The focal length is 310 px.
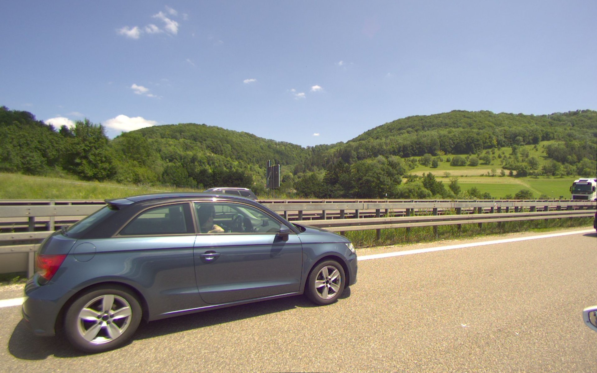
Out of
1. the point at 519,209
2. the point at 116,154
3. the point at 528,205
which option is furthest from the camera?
the point at 116,154

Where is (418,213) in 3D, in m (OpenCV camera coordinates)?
(4.47, 0.90, 11.58)

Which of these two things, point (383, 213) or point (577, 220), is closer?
point (383, 213)

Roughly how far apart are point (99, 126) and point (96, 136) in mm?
1756

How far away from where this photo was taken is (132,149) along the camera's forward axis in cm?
6387

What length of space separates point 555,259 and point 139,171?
62.6 metres

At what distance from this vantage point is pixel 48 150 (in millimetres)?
46665

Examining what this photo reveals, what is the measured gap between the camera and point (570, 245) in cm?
861

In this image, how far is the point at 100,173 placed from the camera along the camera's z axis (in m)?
51.5

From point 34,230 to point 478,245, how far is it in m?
9.14

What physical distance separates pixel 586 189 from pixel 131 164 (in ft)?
248

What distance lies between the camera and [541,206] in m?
16.4

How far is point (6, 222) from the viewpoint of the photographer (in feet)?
20.2

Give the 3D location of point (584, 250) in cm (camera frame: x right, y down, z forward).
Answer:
(727, 152, 784)

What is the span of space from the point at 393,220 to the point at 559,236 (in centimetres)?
603

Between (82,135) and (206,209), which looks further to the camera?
(82,135)

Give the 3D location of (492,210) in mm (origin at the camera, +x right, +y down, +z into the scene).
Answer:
(8581, 948, 13719)

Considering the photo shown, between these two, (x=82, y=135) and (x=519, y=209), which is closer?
(x=519, y=209)

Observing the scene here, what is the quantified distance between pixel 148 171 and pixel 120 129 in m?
9.88

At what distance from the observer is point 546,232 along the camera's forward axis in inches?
443

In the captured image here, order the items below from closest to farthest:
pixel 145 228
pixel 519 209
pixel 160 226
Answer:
pixel 145 228 → pixel 160 226 → pixel 519 209

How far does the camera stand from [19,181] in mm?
22544

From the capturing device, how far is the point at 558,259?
674cm
